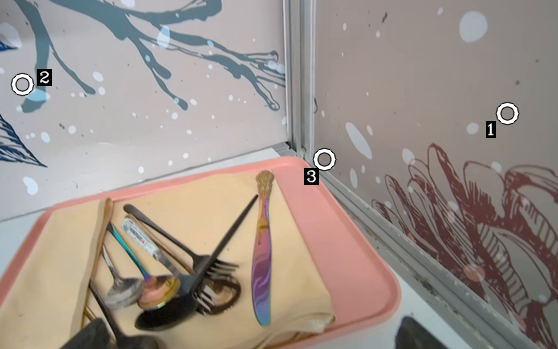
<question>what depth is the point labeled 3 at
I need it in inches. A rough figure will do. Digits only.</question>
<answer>21</answer>
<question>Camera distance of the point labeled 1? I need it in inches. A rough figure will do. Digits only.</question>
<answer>10</answer>
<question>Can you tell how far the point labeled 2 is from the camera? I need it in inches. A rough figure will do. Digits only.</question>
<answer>15</answer>
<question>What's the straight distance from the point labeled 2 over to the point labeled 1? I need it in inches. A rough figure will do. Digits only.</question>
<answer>23</answer>
